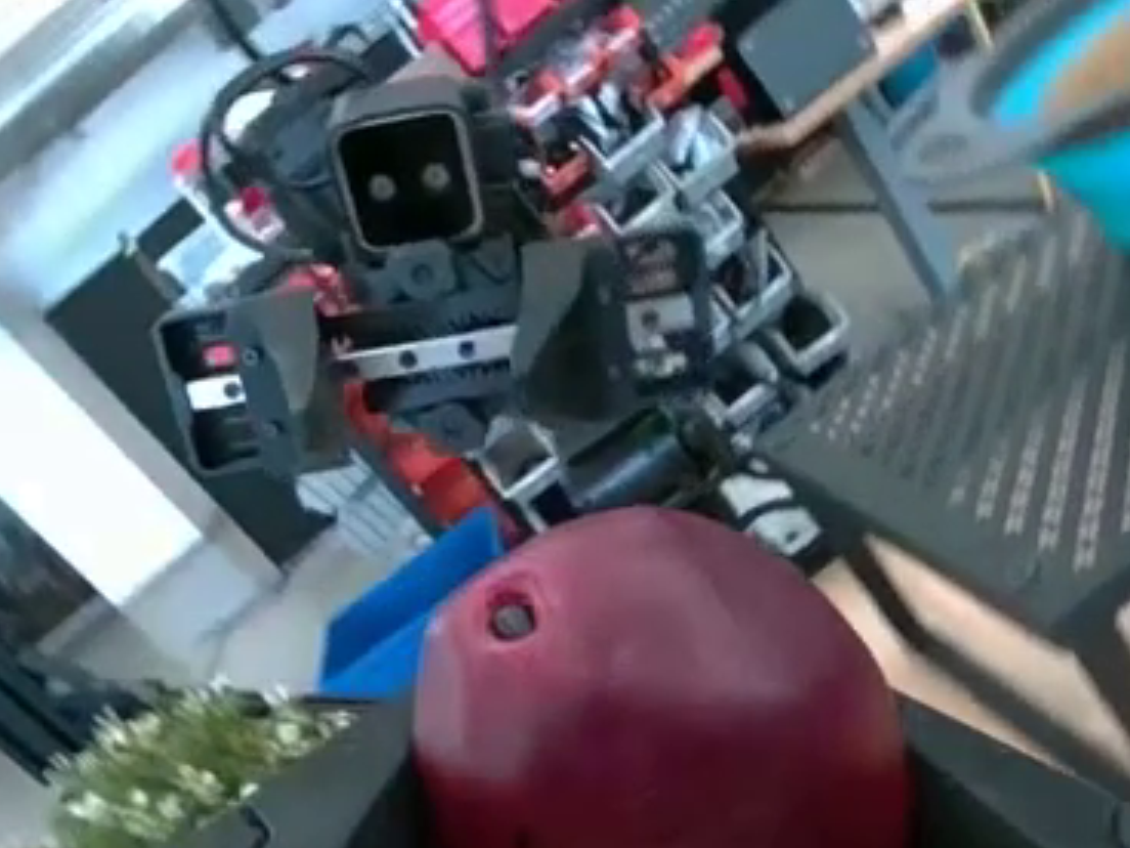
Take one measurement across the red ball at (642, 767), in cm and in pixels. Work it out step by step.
Actual size ≈ 4.0 cm
Edges: (432, 810), (896, 717)
Apparent size = √((896 − 432)² + (810 − 717)²) = 473 px
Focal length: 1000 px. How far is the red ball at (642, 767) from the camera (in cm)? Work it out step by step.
Depth = focal length × actual size ÷ apparent size = 1000 × 4.0 ÷ 473 = 8.5 cm
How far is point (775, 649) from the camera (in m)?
0.082
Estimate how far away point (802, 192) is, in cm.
421.9
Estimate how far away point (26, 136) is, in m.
4.390
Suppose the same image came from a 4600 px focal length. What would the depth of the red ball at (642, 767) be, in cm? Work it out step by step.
Depth = focal length × actual size ÷ apparent size = 4600 × 4.0 ÷ 473 = 38.9 cm
